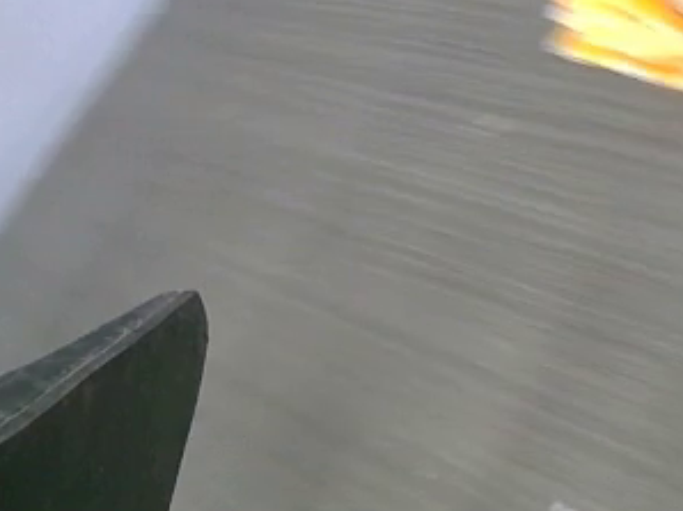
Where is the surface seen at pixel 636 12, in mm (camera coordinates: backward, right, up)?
(-489, 167, 139)

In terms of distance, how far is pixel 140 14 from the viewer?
2.789 ft

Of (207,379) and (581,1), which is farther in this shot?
(207,379)

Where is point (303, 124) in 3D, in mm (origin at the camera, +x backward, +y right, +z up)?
(-647, -26, 93)

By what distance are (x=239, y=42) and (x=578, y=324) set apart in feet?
1.346

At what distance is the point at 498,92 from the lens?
553mm

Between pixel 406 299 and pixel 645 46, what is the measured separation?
0.649 ft

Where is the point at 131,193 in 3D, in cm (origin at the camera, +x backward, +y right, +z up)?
(-72.6, -16.1, 4.9)

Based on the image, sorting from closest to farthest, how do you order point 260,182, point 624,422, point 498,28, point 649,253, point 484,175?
point 624,422 < point 649,253 < point 484,175 < point 498,28 < point 260,182

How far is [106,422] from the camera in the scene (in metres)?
0.117

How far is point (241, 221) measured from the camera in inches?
25.07

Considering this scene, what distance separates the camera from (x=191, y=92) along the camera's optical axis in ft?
2.441

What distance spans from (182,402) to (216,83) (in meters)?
0.612

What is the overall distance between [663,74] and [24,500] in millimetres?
458

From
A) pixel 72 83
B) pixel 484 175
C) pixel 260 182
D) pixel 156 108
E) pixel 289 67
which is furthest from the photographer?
pixel 72 83

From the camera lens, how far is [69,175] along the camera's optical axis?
788mm

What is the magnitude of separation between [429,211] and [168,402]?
413 mm

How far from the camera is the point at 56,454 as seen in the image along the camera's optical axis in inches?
4.09

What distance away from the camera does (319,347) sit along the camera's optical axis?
21.46 inches

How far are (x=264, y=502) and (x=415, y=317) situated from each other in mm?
133

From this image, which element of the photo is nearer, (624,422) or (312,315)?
(624,422)

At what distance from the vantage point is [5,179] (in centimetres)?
88.6
